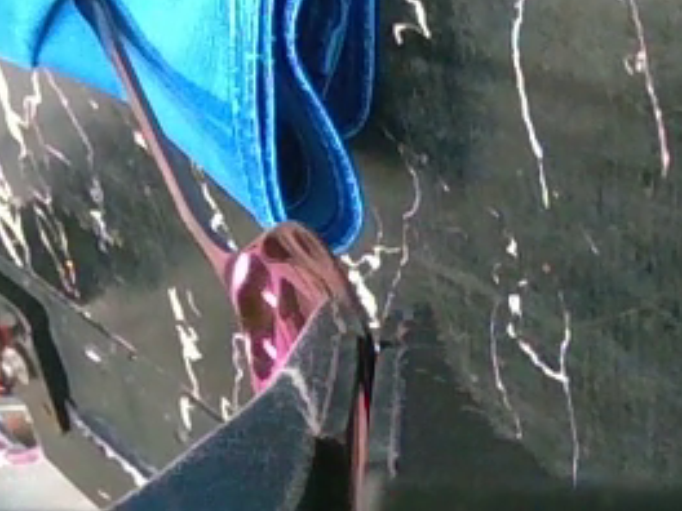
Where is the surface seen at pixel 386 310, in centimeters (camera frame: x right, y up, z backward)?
(1.1, -1.3, -26.1)

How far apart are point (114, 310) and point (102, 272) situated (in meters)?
0.02

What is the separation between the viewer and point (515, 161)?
0.669 feet

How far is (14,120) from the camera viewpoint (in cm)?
40.4

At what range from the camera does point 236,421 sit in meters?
0.10

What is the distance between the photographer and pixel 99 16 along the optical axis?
0.27 meters

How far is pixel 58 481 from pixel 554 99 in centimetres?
45.6

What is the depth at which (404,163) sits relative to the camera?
0.23 meters

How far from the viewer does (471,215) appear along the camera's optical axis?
0.724 ft

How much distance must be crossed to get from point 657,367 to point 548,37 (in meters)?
0.06

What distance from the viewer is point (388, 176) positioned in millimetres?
238

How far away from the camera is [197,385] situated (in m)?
0.38

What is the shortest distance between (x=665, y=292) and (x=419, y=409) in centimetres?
9.9

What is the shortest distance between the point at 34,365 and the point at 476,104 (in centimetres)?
34.5

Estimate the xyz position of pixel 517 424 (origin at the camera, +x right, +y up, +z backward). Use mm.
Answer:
(38, -36, -240)

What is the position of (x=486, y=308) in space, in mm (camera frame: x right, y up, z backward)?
(30, -11, -230)

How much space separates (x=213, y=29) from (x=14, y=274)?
1.029 feet

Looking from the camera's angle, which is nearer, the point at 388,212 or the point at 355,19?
the point at 355,19

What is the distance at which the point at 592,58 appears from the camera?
0.582 ft
